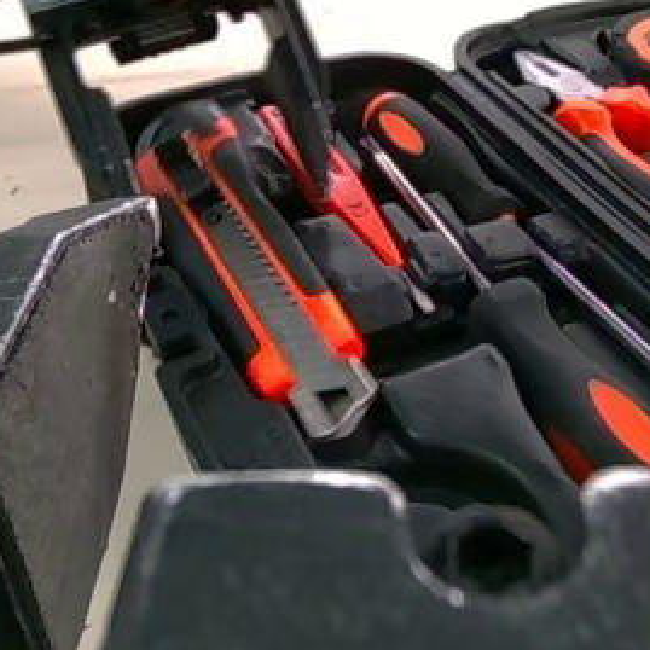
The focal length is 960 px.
To fit around the handle at <426, 148>, the fingers should spread 2.1cm.
